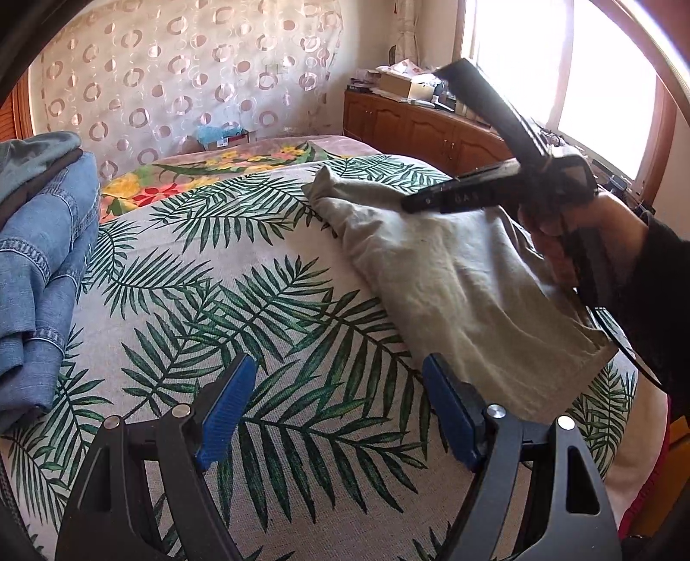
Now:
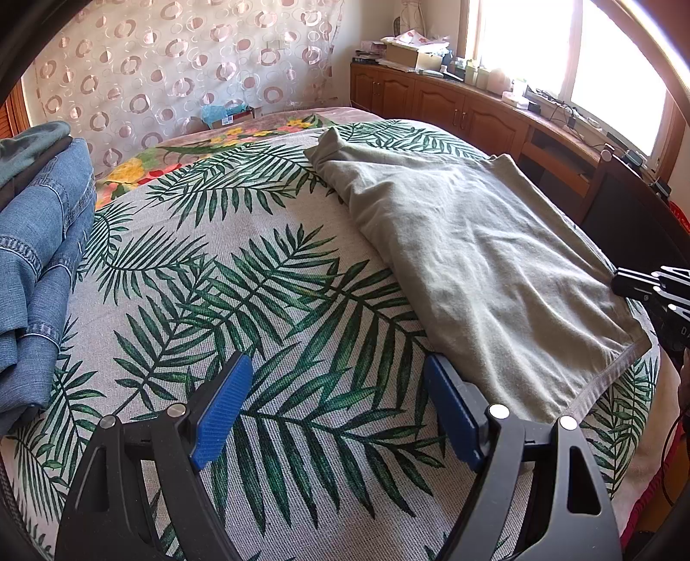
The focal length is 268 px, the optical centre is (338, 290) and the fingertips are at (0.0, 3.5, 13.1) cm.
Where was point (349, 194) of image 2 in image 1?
[343, 230]
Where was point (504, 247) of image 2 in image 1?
[479, 277]
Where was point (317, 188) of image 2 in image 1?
[313, 222]
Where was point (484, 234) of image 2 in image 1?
[462, 266]
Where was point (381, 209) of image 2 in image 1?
[372, 245]
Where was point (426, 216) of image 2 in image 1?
[412, 250]
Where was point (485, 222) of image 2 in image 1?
[464, 254]
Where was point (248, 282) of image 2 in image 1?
[251, 306]
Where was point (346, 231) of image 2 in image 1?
[339, 263]
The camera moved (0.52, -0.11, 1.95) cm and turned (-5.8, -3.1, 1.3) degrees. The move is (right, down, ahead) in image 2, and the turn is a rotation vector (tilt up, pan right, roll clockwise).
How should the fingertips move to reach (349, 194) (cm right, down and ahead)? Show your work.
In image 1: (343, 230)
Lens distortion: small
Corrected for the turn = (343, 230) rotated by (5.8, 3.1, -1.3) degrees = (356, 200)
Shift in x = 356 − 349 = 7 px, too small to triangulate
Estimated depth ≈ 17.1 cm
Right of the camera ≈ 0.7 cm
Down from the camera ≈ -6.5 cm
Offset = (right, down, depth) − fingertips = (0.7, -6.5, 17.1) − (0.0, 3.5, 13.1) = (0.7, -10.0, 4.0) cm
Between the fingers? no
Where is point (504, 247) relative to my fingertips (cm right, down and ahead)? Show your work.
In image 1: (479, 277)
Lens distortion: too large to triangulate
Estimated depth ≈ 15.5 cm
Right of the camera ≈ 11.3 cm
Down from the camera ≈ -3.0 cm
Offset = (right, down, depth) − fingertips = (11.3, -3.0, 15.5) − (0.0, 3.5, 13.1) = (11.3, -6.5, 2.4) cm
Between the fingers? no
